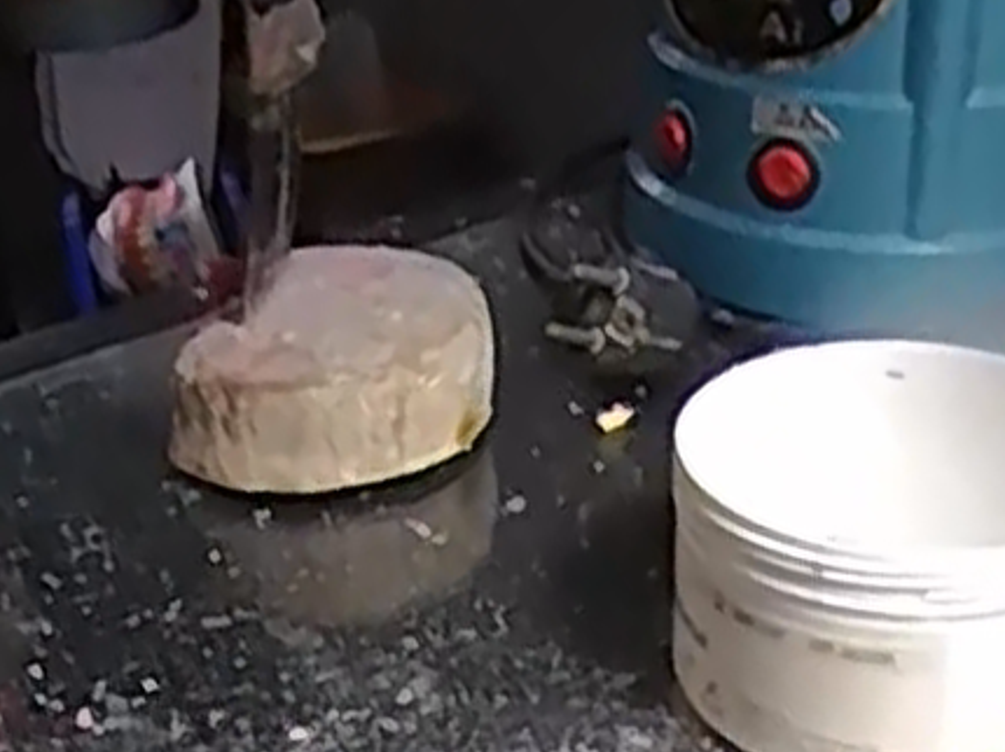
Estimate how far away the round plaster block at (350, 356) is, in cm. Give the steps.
Edges: (172, 372), (495, 370)
Real size ≈ 9.2 cm
Size in the image = √((495 − 172)² + (372 − 370)²) = 323 px
Focal length ≈ 1700 px
Depth = focal length × real size / size in the image = 1700 × 9.2 / 323 = 48.4 cm
